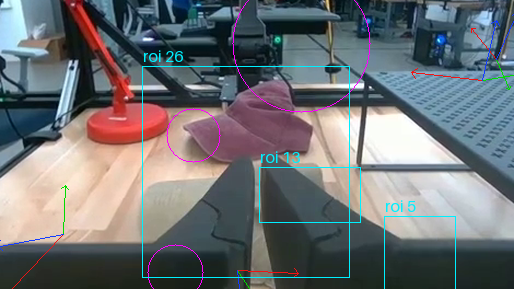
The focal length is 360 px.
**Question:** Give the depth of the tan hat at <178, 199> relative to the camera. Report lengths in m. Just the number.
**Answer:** 0.365

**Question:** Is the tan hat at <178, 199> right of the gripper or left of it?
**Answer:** left

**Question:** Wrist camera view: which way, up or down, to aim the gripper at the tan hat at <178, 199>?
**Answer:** down

